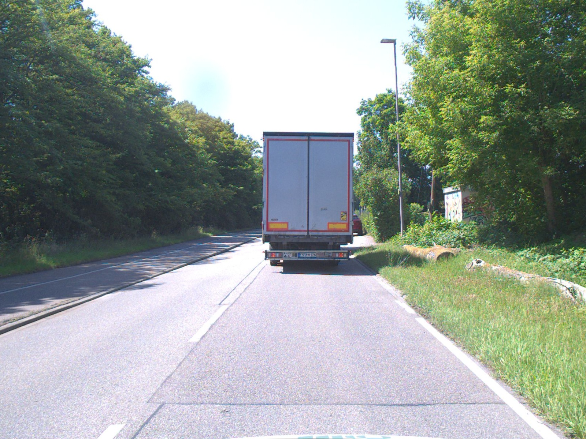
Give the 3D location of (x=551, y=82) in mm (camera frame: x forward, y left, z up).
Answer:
(15929, -7053, 3574)

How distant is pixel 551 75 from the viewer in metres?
15.9

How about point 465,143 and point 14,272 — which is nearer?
point 465,143

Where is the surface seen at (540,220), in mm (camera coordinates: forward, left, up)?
(18661, -7908, -21)

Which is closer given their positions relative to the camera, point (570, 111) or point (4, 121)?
point (570, 111)

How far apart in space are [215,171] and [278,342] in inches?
2089

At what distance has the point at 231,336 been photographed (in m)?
7.62

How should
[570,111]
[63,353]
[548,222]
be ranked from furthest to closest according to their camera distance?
[548,222] > [570,111] > [63,353]

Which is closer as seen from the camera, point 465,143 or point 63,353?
point 63,353

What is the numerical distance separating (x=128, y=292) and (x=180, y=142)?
32305 mm

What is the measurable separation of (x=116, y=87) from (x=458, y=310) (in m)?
33.2

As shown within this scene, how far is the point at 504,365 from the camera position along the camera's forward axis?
19.0ft

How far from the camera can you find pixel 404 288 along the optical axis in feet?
39.0

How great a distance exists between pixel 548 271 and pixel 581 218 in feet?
28.4

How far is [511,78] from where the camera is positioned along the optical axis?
1842 cm

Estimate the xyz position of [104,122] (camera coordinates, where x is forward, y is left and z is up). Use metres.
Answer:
(35.01, 11.01, 5.46)

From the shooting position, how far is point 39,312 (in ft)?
35.7

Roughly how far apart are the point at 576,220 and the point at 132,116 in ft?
97.2

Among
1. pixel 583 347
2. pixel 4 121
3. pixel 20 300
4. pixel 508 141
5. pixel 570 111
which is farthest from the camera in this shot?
pixel 4 121

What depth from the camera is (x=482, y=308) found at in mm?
8120

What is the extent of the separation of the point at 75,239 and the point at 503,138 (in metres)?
22.7

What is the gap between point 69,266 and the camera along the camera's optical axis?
74.1ft

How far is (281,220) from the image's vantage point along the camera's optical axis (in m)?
16.1
